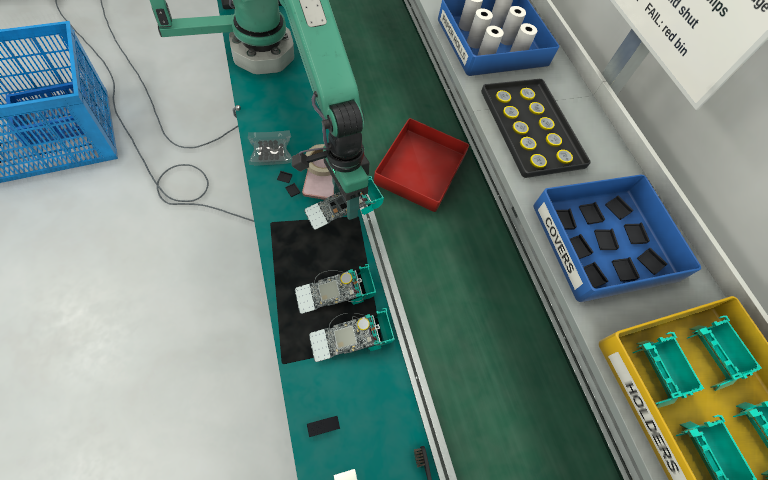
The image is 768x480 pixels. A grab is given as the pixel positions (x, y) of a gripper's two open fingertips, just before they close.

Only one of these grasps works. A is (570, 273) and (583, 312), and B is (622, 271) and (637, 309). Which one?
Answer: B

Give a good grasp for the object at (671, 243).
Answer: [[630, 274], [643, 303]]

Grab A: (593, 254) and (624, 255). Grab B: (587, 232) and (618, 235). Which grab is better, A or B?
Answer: B

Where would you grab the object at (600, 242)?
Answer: [[589, 240], [620, 241]]

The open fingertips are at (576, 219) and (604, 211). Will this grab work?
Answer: Yes

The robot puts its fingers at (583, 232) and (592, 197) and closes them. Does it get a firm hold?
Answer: No

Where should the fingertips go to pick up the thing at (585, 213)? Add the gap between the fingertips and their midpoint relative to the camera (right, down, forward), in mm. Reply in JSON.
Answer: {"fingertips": [[576, 216], [604, 212]], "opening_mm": 46, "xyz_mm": [289, -36, 626]}

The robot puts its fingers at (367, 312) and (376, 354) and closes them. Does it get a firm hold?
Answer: Yes

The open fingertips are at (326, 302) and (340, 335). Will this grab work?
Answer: No

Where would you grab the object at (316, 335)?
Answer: [[345, 318], [356, 357]]

